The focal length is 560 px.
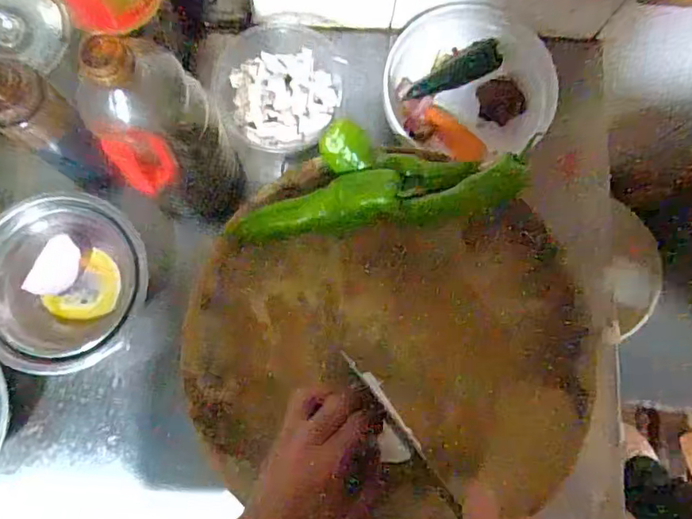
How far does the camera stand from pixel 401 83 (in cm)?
66.1

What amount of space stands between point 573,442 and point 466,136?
0.35 m

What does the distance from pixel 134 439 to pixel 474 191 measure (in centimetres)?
44.9

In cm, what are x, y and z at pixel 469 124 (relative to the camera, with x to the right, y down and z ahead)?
(14.6, -16.0, 66.6)

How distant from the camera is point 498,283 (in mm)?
543

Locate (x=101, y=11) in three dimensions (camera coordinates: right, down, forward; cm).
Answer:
(-21.2, -21.5, 47.6)

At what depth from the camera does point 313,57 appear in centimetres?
62.6

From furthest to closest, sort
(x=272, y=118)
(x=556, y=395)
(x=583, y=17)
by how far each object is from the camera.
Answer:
(x=583, y=17)
(x=272, y=118)
(x=556, y=395)

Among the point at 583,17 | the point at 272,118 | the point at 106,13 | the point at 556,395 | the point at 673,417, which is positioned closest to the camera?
the point at 106,13

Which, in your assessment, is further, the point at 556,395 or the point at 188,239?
the point at 188,239

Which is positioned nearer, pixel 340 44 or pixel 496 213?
pixel 496 213

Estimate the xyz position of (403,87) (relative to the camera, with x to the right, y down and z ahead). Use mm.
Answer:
(67, -202, 660)

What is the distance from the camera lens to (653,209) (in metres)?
1.11

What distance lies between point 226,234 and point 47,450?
1.041 ft

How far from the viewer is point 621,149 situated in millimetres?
1058

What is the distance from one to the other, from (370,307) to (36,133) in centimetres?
34.8

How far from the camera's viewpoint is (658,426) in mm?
1523

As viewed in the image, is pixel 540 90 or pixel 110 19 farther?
pixel 540 90

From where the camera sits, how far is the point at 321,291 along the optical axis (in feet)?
1.79

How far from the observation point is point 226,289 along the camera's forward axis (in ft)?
1.77

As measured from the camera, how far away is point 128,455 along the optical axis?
0.61 m

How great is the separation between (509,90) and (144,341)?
20.07 inches

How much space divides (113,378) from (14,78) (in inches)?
12.70
